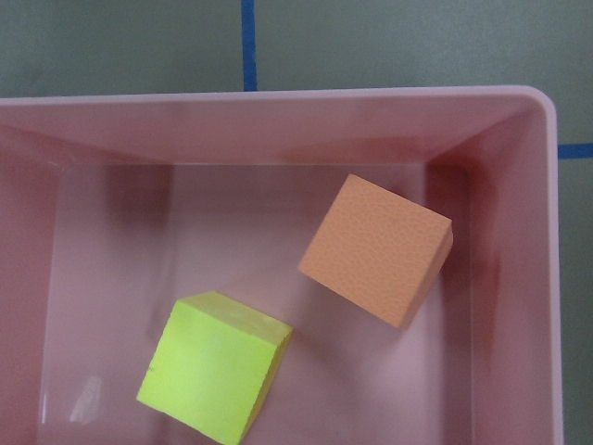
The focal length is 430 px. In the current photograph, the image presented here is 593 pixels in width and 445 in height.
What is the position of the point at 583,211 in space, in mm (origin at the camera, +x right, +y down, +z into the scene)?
(187, -6, 278)

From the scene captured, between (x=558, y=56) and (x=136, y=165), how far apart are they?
12.08 inches

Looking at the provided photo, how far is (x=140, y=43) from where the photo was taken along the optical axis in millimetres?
329

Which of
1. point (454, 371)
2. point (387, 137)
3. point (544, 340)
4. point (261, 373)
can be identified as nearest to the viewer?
point (544, 340)

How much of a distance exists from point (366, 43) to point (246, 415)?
10.10 inches

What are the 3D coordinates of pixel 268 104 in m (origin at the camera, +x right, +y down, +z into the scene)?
(-0.014, -0.058, 0.212)

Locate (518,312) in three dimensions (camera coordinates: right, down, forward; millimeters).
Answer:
(110, 46, 212)

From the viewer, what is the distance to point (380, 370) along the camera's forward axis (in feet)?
0.921

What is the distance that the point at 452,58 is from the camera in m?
0.299

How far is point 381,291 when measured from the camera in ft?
0.714

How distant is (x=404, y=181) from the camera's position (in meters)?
0.292

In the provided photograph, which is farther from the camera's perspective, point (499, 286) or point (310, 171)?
point (310, 171)

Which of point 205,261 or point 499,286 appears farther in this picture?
point 205,261

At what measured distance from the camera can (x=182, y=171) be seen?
0.313m

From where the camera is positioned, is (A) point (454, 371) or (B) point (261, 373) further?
(A) point (454, 371)

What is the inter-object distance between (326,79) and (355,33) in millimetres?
39

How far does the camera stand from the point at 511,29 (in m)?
0.296

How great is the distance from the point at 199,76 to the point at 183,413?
0.231 m

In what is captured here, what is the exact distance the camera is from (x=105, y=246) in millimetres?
314

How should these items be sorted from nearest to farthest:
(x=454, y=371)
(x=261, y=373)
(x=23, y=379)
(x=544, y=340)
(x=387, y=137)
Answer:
(x=544, y=340) < (x=261, y=373) < (x=387, y=137) < (x=454, y=371) < (x=23, y=379)

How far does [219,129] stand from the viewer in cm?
24.6

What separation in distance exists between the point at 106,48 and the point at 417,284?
11.47 inches

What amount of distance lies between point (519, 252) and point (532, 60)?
0.156 metres
